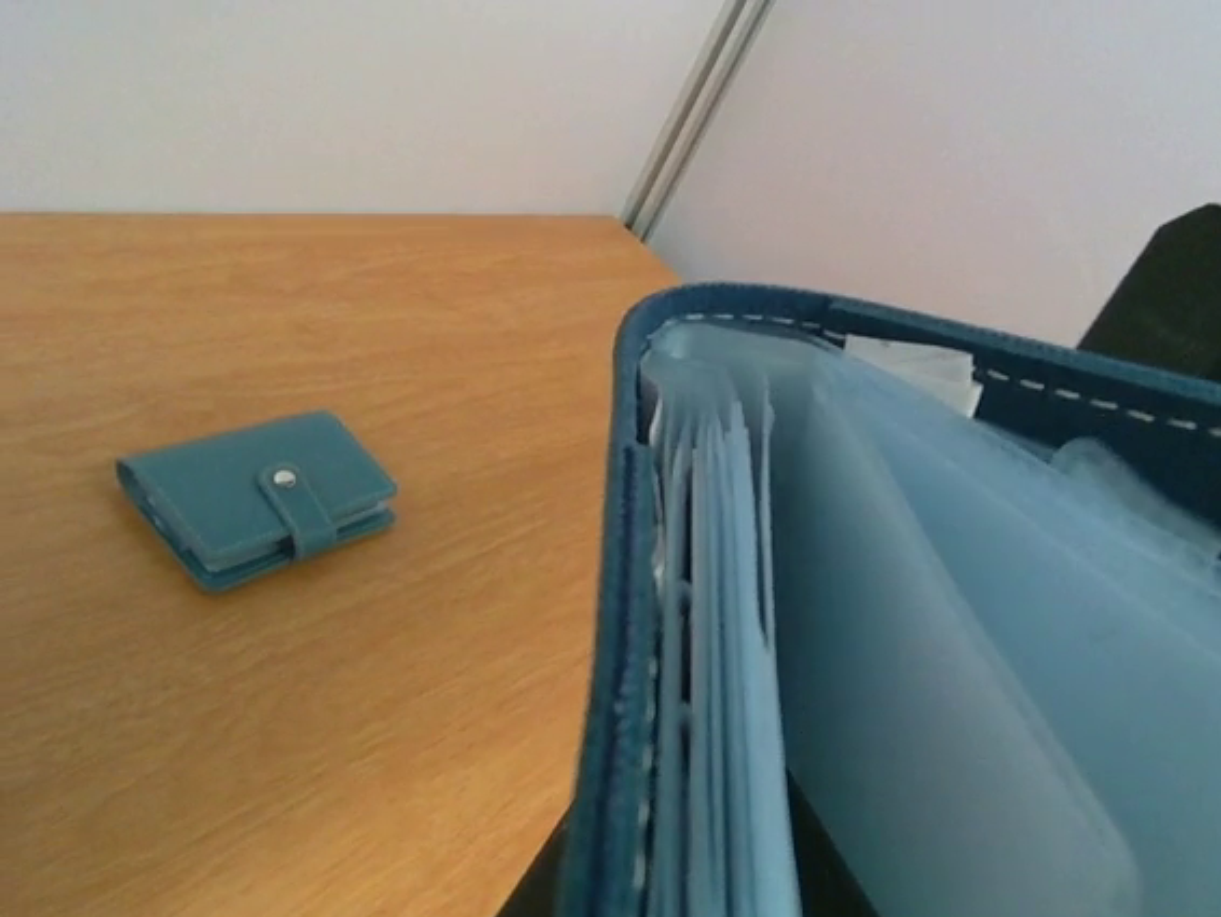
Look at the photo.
(1) How long is the teal wallet near 247,501, measured along its longest visible side in millimeters? Use a full sentence.
Solution: Along its longest axis, the teal wallet near 247,501 measures 106 millimeters.
(2) How far off is the teal wallet near 247,501 from whoever took this picture in millimeters? Use a full sentence.
Solution: The camera sees the teal wallet near 247,501 at a depth of 385 millimeters.
